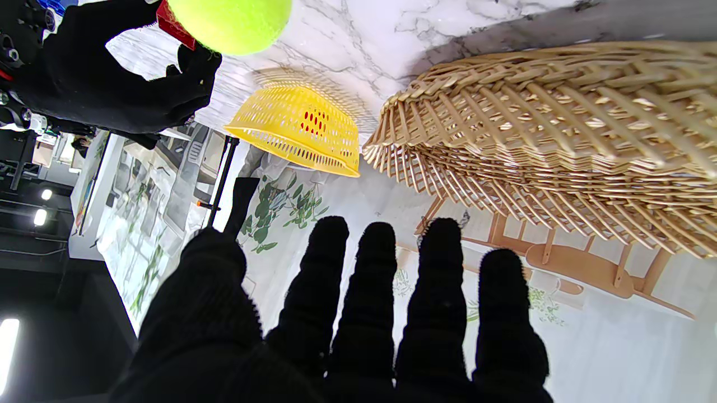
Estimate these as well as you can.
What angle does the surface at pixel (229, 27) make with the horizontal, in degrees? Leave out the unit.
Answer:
26
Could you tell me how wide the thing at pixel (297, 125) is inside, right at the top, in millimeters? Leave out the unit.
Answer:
163
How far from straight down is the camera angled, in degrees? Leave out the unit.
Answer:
84
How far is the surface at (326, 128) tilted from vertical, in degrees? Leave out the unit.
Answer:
18
